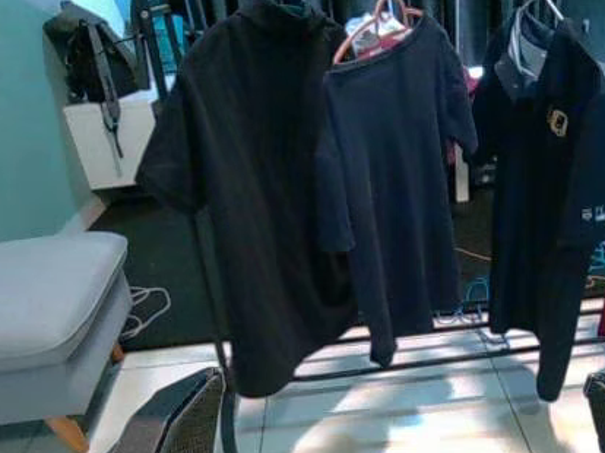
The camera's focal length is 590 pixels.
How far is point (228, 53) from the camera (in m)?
0.781
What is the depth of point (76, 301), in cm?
108.1
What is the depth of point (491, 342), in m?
1.334
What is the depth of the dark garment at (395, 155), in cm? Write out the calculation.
True size ≈ 49.5 cm
Edge pixels: (375, 360), (408, 35)
Size in pixels = sqrt((408 - 375)^2 + (360 - 35)^2) = 327 px
Distance = focal length * true size / size in pixels = 590 * 49.5 / 327 = 89.3 cm
